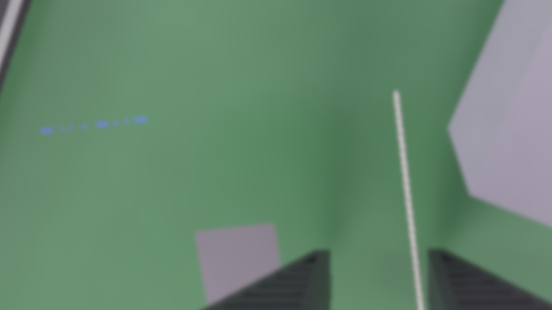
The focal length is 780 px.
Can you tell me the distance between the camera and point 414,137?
6.45 inches

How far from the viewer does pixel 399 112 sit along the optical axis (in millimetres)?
163

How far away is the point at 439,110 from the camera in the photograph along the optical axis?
0.16m

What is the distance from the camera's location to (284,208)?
0.17 m

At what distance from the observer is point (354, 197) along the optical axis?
16.9 centimetres

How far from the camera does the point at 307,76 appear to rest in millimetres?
163

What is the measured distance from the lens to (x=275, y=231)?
6.85 inches

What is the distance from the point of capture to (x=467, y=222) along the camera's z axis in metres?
0.17

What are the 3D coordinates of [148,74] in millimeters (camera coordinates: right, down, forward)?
(-26, -17, 167)

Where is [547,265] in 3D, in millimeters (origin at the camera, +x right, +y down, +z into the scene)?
(60, 25, 169)

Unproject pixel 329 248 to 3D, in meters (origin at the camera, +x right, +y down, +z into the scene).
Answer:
(0.012, 0.020, 0.174)

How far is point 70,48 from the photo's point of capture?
167 millimetres
